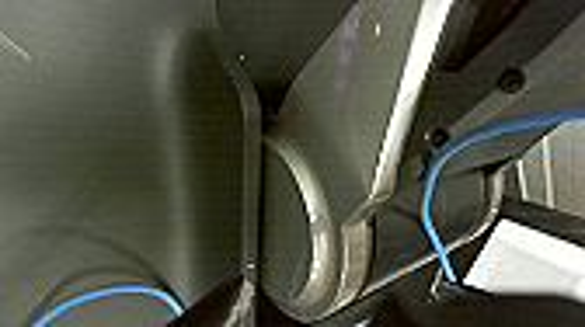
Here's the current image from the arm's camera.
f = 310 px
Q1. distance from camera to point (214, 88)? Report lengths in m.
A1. 0.170

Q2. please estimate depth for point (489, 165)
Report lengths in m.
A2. 0.213

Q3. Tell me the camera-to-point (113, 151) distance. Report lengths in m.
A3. 0.168

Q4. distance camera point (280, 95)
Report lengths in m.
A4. 0.256

